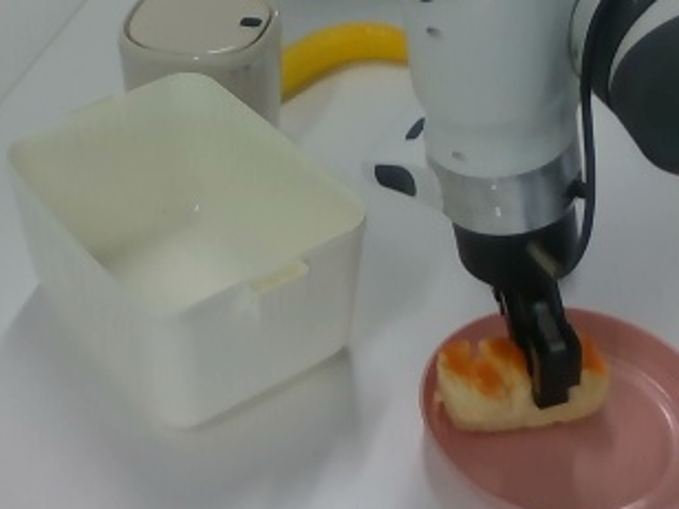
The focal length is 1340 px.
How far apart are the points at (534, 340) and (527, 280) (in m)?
0.07
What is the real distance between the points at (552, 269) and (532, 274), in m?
0.01
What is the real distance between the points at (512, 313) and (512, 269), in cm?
5.6
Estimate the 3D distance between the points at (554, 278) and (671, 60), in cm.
20.4
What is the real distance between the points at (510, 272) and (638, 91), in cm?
17.6
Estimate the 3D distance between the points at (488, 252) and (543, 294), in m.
0.05
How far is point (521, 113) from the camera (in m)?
0.72
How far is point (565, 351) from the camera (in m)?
0.81
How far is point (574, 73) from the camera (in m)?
0.75
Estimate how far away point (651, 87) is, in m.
0.66
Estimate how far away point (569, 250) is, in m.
0.82
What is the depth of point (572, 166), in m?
0.77
